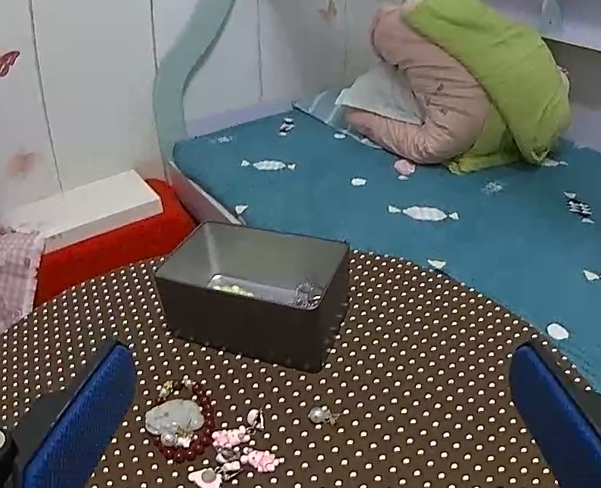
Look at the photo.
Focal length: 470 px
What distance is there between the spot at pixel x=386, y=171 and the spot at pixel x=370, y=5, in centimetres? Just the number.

91.5

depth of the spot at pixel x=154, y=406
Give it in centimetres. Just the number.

33.9

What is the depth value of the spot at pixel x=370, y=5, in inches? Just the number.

70.1

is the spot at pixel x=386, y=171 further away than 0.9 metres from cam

yes

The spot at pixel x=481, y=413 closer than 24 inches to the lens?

yes

